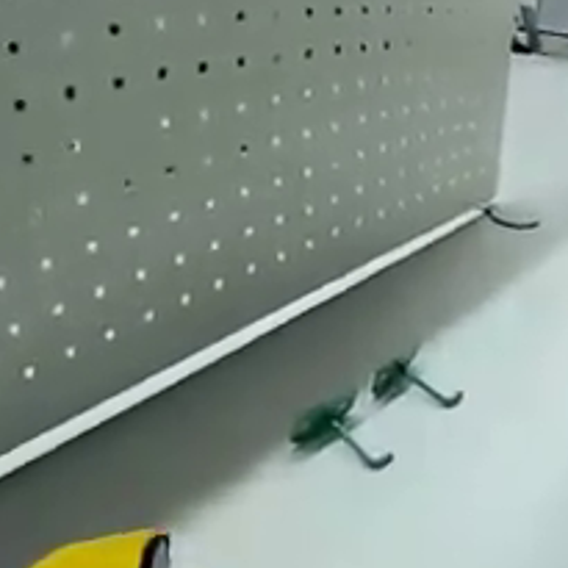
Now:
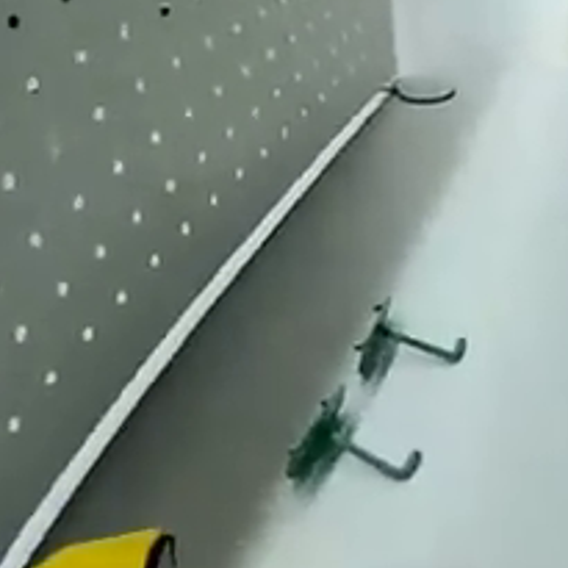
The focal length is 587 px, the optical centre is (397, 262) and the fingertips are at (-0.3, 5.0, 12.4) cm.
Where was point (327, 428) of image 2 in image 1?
[333, 417]
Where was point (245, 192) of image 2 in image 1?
[313, 257]
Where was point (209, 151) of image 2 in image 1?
[289, 216]
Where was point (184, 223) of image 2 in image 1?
[251, 264]
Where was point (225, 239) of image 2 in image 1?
[288, 290]
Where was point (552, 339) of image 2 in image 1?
[537, 411]
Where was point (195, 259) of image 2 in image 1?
[255, 294]
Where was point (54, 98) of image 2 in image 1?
[180, 137]
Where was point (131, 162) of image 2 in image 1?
[223, 203]
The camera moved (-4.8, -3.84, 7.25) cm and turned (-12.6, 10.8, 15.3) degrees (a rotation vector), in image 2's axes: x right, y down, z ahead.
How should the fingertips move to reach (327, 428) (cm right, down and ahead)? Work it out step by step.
In image 1: (333, 417)
Lens distortion: small
Without the rotation = (333, 417) rotated by (12.6, -10.8, -15.3) degrees = (249, 314)
Shift in y = 314 − 428 = -114 px
Pixels from centre = 314 − 262 = 52 px
Depth = (focal length × move down − pixels from centre × move ahead) ÷ shift = (587 × (-3.84) − 52 × 7.25) ÷ (-114) = (-2254.08 − 377) ÷ (-114) = -2631.08 ÷ (-114) = 23.1 cm
Right of the camera ≈ -2.8 cm
Down from the camera ≈ 6.7 cm
From the fingertips = (right, down, depth) − fingertips = (-2.8, 6.7, 23.1) − (-0.3, 5.0, 12.4) = (-2.5, 1.7, 10.7) cm
Between the fingers? no
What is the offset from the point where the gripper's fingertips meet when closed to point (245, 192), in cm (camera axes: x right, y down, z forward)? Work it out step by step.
In image 1: (313, 257)
Lens distortion: too large to triangulate
Depth ≈ 32.1 cm
Right of the camera ≈ -8.5 cm
Down from the camera ≈ -4.0 cm
From the fingertips = (right, down, depth) − fingertips = (-8.5, -4.0, 32.1) − (-0.3, 5.0, 12.4) = (-8.2, -9.0, 19.7) cm
Between the fingers? no
